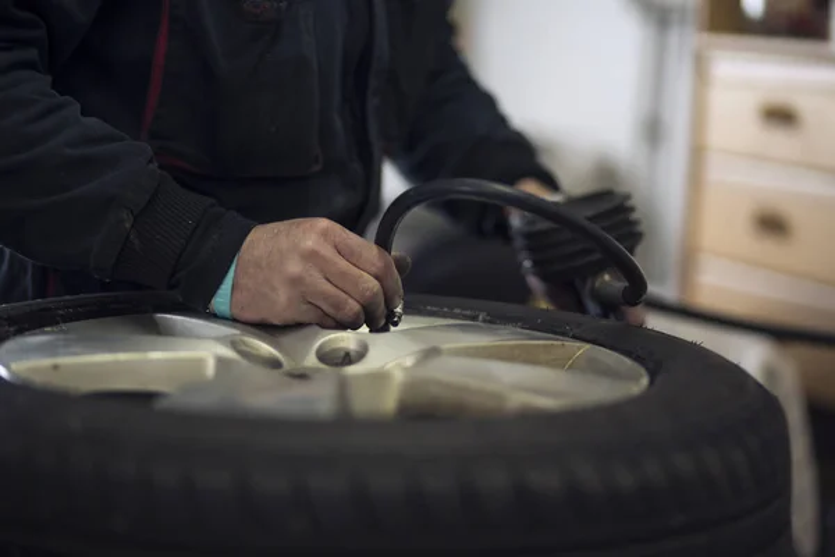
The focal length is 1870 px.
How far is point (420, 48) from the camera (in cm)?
173.0
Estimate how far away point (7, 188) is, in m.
1.284
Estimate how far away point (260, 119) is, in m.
1.458
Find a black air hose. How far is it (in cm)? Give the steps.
Location: (528, 206)
Opposite edges: (400, 195), (642, 270)
Size in the image = sqrt((642 - 400)^2 + (270 - 195)^2) = 253 px
Physical size ≈ 17.8 cm
Distance from the camera = focal length * physical size / size in the image = 1870 * 17.8 / 253 = 131.6 cm
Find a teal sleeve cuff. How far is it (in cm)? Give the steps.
Location: (224, 294)
Opposite edges: (219, 316), (235, 256)
Size in the image = sqrt((235 - 219)^2 + (316 - 256)^2) = 62 px
Physical size ≈ 4.3 cm
Distance from the camera = focal length * physical size / size in the image = 1870 * 4.3 / 62 = 129.7 cm
